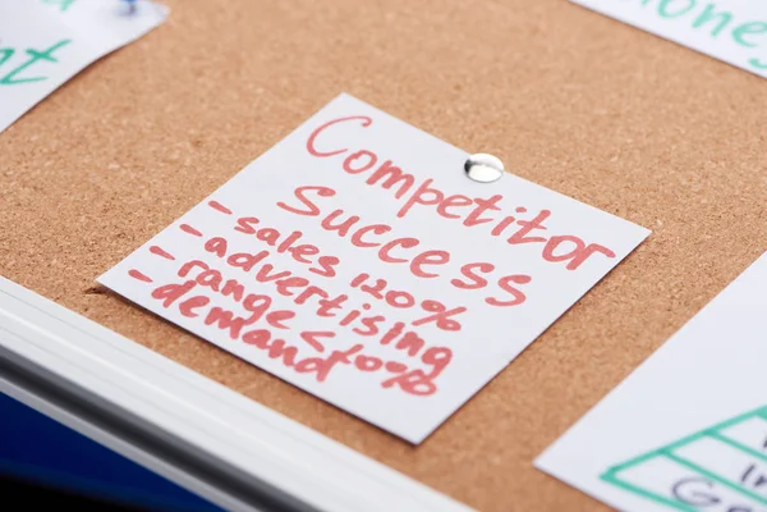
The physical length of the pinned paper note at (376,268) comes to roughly twelve centimetres.
